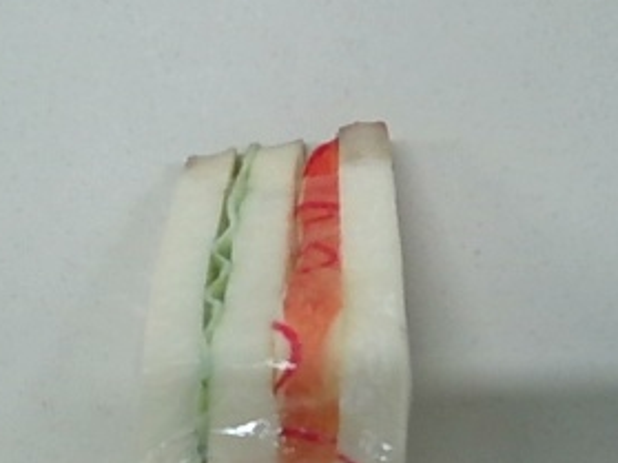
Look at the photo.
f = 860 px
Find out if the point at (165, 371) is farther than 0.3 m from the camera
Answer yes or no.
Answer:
no
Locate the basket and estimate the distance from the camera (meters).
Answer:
not visible
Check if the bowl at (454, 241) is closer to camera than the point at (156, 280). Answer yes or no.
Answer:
bowl not visible
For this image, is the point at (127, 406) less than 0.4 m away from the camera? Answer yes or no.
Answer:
yes
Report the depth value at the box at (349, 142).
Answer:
can't see any box
